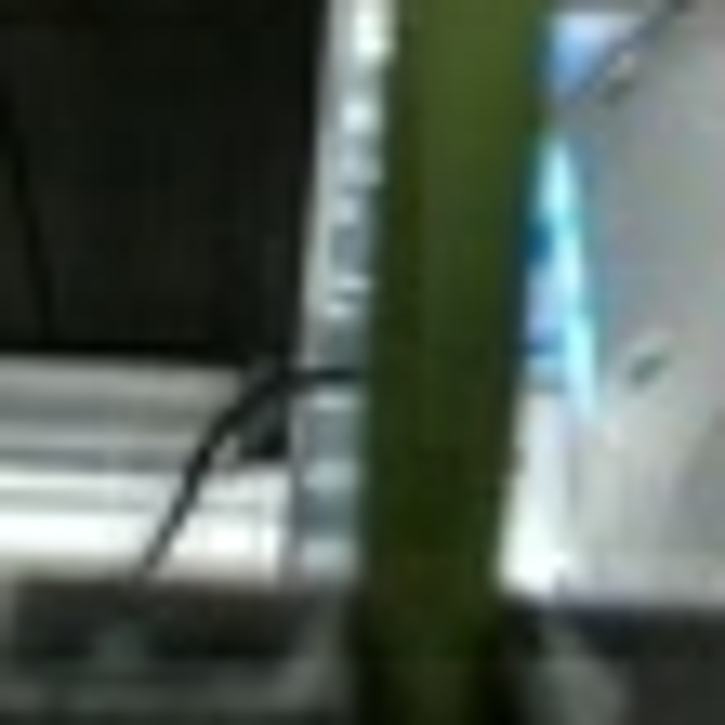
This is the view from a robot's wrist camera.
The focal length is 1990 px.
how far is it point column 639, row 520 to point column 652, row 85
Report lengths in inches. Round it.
Around 4in.
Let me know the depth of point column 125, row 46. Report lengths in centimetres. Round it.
105cm or so.
